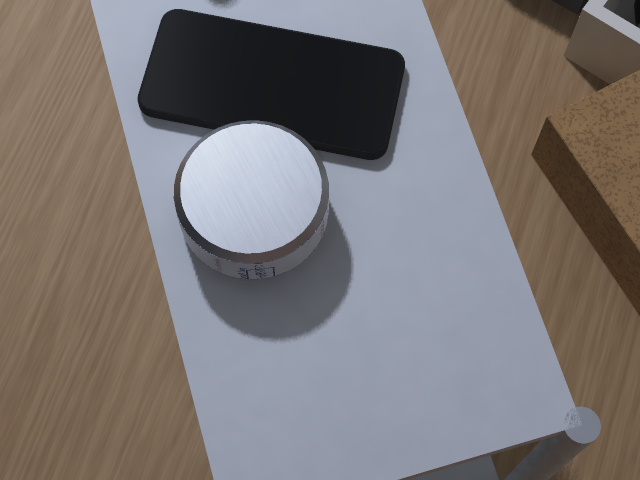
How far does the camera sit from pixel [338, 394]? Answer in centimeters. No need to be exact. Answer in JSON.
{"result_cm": 62}
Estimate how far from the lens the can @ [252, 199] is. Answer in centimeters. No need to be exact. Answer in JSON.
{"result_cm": 62}
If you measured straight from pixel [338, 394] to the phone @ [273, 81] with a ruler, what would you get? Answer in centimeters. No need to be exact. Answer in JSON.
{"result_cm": 19}
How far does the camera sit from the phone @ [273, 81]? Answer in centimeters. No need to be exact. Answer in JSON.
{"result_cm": 68}
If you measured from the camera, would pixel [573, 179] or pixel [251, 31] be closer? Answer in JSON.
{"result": "pixel [251, 31]"}
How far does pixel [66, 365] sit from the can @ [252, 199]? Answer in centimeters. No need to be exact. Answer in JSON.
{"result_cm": 35}
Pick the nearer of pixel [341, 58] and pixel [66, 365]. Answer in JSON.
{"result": "pixel [341, 58]"}
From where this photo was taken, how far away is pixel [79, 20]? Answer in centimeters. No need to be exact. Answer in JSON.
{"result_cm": 102}
